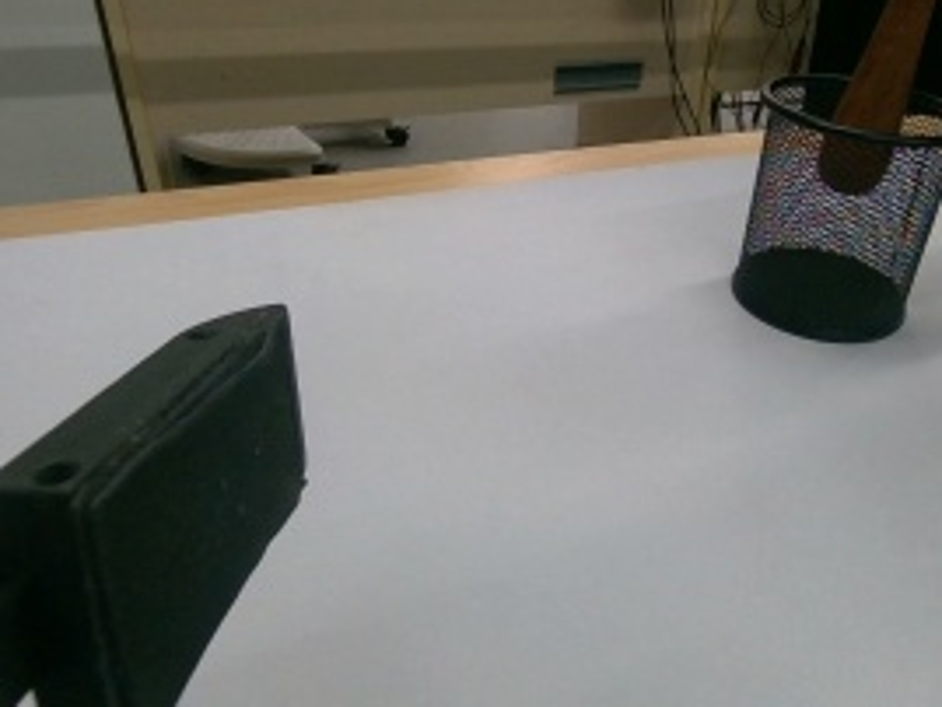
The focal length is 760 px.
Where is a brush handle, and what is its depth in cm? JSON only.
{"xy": [877, 96], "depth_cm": 33.4}
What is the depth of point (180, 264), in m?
0.365
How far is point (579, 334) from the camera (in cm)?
33.5
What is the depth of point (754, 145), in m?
0.637
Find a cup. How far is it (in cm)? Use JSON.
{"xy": [835, 243], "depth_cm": 32.1}
